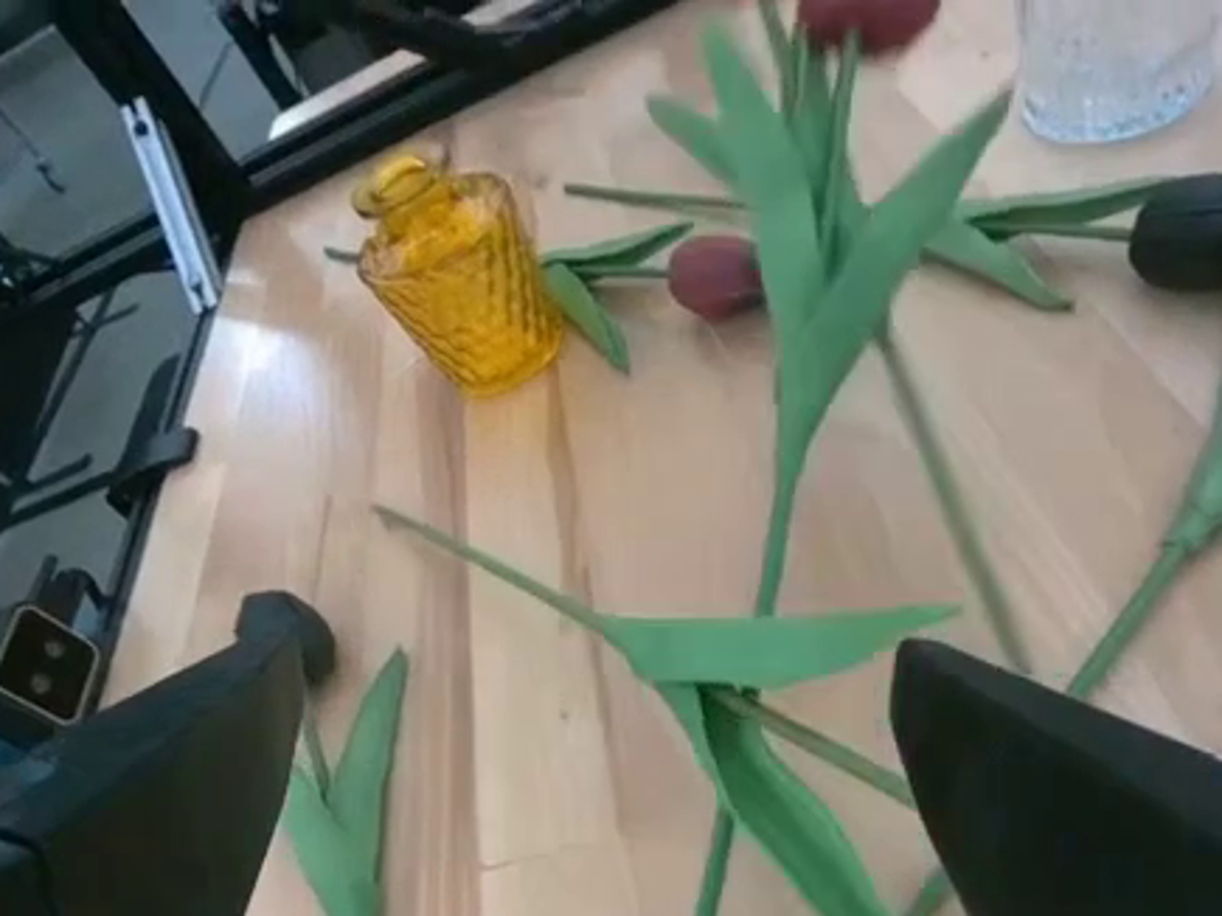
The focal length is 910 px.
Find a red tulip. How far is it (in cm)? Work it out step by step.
Pixel: (717, 282)
Endpoints: (716, 237), (716, 321)
Span in the image = 321 - 237 = 84 px
Actual span ≈ 3.3 cm
Distance from the camera = focal length × actual span / span in the image = 910 × 3.3 / 84 = 35.8 cm
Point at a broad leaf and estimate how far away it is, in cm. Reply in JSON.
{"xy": [574, 296], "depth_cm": 40.8}
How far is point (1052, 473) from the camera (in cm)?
26.7
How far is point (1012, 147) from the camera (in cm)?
36.3
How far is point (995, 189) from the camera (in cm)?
35.2
